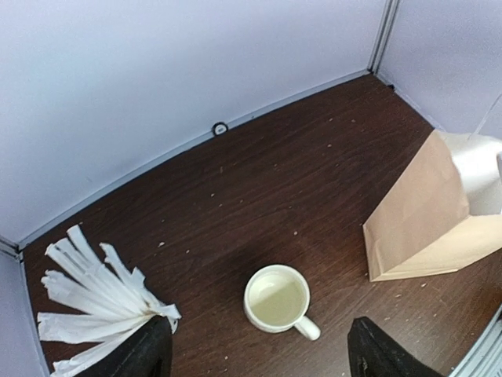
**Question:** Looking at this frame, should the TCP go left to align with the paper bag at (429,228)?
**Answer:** no

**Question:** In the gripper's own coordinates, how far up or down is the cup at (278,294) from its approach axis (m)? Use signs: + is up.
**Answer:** -0.231

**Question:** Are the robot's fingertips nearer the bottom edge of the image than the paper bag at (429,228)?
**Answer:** yes

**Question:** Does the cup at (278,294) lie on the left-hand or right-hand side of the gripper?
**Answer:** right

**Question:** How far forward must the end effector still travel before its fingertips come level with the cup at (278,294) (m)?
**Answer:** 0.249

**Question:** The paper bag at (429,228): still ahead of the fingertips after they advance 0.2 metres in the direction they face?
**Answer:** no

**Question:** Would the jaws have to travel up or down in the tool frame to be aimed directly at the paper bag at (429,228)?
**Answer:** down

